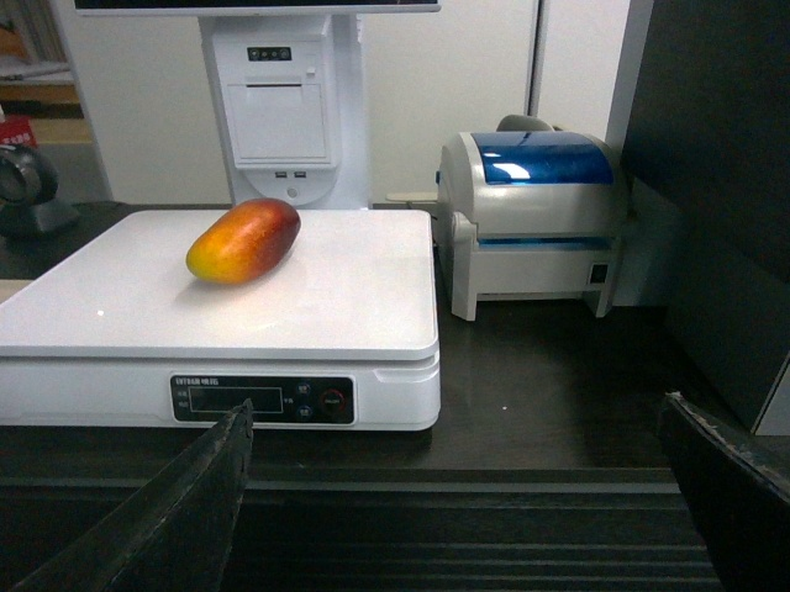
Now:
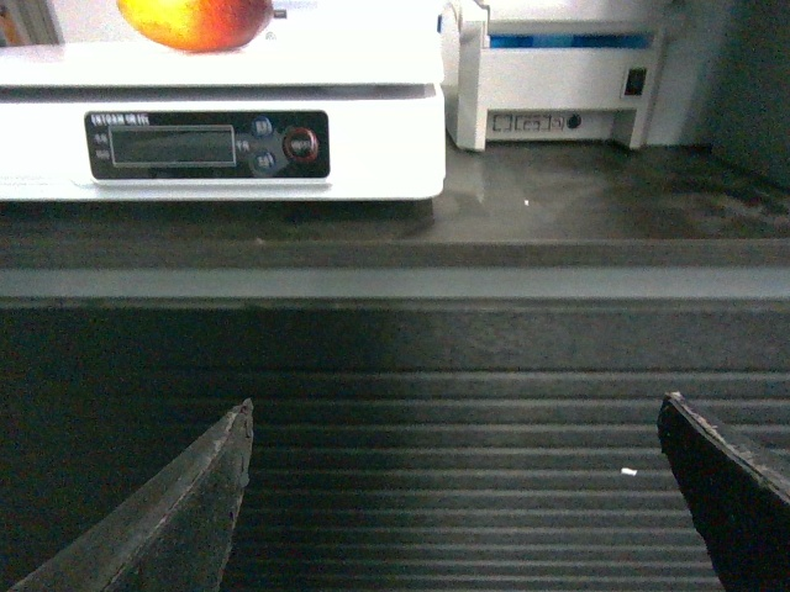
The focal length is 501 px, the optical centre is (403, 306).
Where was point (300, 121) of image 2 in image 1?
[332, 384]
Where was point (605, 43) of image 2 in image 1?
[573, 246]
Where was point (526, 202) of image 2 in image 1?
[505, 408]
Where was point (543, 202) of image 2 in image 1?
[518, 406]
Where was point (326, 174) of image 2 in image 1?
[351, 420]
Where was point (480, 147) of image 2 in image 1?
[471, 319]
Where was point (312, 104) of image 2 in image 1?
[342, 372]
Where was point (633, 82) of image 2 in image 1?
[597, 273]
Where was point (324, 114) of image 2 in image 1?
[350, 379]
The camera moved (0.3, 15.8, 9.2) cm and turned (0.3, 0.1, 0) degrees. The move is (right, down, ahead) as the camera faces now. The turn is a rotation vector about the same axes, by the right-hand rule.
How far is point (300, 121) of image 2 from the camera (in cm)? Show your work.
Same point in image 1: (332, 384)
Lens distortion: small
Corrected for the turn = (332, 384) rotated by (-0.3, -0.1, 0) degrees = (331, 387)
Disparity in y = 387 - 121 = 266 px
Pixels from centre = 387 - 306 = 81 px
Depth = (focal length * move down - pixels from centre * move ahead) / disparity = (501 * 15.8 - 81 * 9.2) / 266 = (7915.8 - 745.2) / 266 = 7170.6 / 266 = 27.0 cm
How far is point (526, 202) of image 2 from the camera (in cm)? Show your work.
Same point in image 1: (505, 408)
Lens distortion: small
Corrected for the turn = (505, 408) rotated by (-0.3, -0.1, 0) degrees = (504, 411)
Disparity in y = 411 - 202 = 209 px
Pixels from centre = 411 - 306 = 105 px
Depth = (focal length * move down - pixels from centre * move ahead) / disparity = (501 * 15.8 - 105 * 9.2) / 209 = (7915.8 - 966) / 209 = 6949.8 / 209 = 33.3 cm
